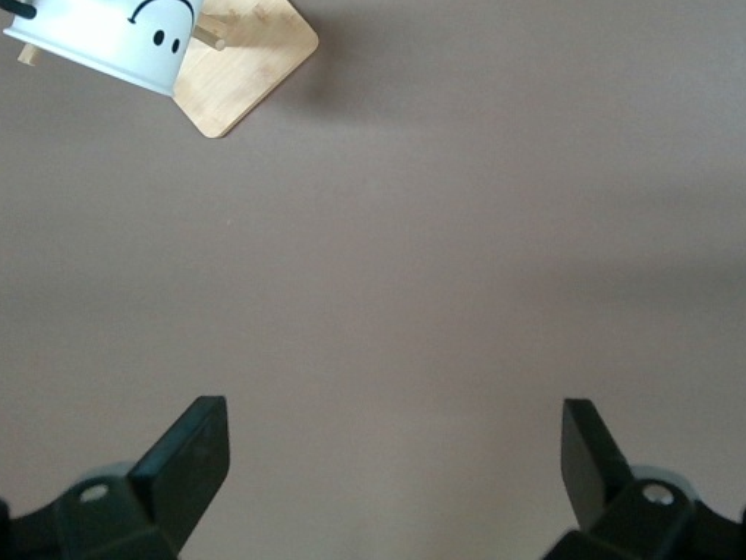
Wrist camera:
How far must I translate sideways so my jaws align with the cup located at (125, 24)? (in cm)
Left 16.1 cm.
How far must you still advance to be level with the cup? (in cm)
16.4 cm.
